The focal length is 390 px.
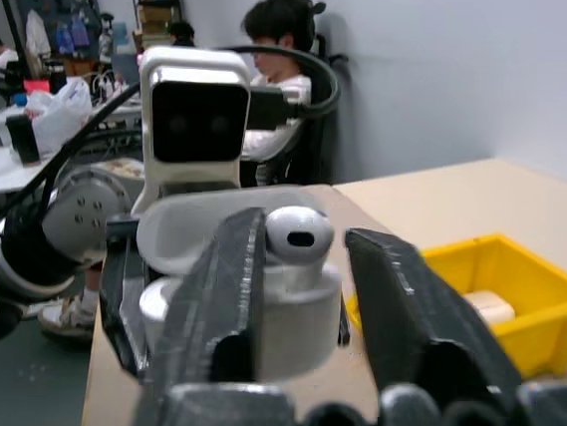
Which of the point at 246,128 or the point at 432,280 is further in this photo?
the point at 246,128

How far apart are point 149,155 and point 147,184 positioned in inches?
0.63

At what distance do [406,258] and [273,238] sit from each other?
32 millimetres

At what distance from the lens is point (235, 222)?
8.9 centimetres

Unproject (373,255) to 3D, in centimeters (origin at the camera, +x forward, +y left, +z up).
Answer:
(8.3, -1.9, -0.9)

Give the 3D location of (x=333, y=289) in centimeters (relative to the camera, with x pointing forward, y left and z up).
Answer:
(11.4, -1.4, -2.2)

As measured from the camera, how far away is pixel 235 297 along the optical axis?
0.062 metres

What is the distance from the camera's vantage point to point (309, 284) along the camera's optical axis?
0.111 metres

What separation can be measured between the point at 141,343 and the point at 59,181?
0.605 feet

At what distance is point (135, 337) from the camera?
0.360 feet

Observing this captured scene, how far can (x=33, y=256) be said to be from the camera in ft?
0.853

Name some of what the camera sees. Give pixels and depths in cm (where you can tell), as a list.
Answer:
- earbud (297, 234): 9.7 cm
- seated person (279, 20)
- case (301, 318): 11.0 cm

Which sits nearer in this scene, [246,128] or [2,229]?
[246,128]

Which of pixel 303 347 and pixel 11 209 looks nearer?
pixel 303 347

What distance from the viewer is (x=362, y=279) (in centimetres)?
8.8

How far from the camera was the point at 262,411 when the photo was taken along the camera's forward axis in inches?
1.83

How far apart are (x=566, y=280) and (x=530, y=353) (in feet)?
0.236

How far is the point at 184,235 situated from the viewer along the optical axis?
12.7 centimetres
